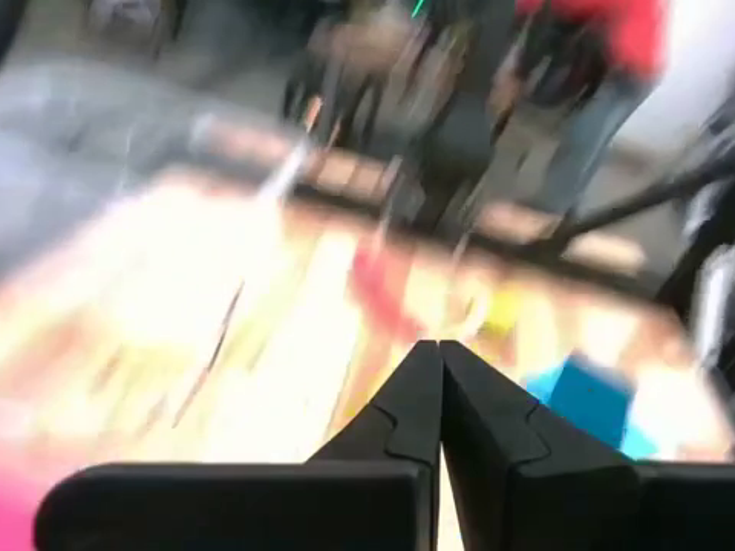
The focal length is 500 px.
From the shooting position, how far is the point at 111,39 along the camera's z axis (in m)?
3.691

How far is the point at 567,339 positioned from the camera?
55.5 centimetres

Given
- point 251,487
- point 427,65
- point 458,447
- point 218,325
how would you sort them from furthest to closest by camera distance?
point 427,65, point 218,325, point 458,447, point 251,487

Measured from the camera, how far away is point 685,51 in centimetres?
311.3

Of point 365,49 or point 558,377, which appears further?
point 365,49

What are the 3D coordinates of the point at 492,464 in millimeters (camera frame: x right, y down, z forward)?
(17, 26, 66)

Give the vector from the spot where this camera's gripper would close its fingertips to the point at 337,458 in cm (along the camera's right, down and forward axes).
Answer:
(-2.0, 0.1, -5.0)

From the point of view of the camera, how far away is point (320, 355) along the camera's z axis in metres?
0.456

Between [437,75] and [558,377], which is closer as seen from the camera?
[558,377]

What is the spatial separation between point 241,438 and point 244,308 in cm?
15.1

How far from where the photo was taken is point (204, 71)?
3617 mm

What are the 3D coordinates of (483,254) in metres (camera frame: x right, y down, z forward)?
(0.159, -0.028, 0.672)

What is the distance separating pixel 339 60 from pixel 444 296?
1.458 metres

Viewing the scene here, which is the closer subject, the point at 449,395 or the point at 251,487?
the point at 251,487

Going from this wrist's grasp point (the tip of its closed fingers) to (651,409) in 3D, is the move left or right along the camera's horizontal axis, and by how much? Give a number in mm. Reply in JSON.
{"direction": "right", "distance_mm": 272}

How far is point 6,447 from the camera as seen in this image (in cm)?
32.9

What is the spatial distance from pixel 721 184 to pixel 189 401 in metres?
0.623

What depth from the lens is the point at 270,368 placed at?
1.414ft

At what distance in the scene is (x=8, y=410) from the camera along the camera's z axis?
1.148 ft

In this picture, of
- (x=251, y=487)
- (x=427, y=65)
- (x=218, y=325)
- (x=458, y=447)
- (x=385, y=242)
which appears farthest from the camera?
(x=427, y=65)

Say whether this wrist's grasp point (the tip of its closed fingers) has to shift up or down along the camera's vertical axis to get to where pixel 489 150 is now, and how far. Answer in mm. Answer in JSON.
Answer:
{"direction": "up", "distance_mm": 174}

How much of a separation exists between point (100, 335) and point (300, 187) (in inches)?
13.86

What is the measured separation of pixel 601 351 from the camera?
54.8 cm

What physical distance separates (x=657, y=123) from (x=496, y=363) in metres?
3.634

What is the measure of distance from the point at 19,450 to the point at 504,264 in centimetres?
54.9

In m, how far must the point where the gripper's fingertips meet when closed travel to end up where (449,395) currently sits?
0.025

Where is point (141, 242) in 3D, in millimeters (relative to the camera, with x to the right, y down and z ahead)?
(-237, -35, 535)
